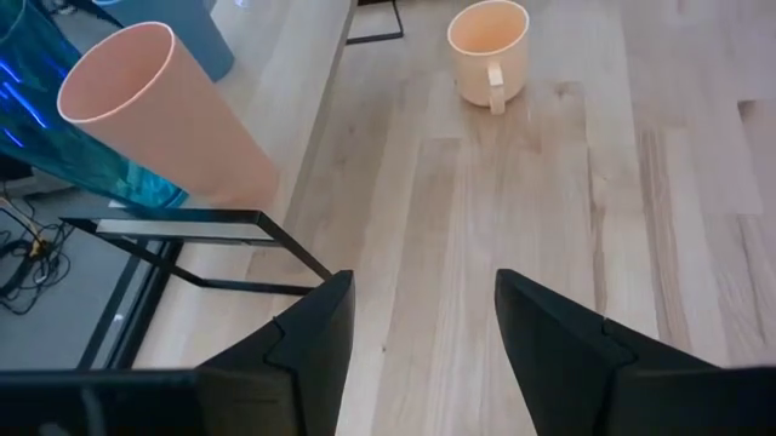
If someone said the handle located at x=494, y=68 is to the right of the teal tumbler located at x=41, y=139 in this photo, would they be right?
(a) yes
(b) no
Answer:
a
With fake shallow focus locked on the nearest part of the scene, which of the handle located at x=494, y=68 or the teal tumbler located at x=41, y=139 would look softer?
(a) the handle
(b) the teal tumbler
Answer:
a
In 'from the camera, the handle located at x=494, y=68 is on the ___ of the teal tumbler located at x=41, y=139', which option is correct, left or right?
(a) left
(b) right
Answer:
b
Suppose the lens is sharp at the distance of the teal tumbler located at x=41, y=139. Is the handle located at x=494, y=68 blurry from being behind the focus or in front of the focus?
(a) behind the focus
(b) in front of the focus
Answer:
a
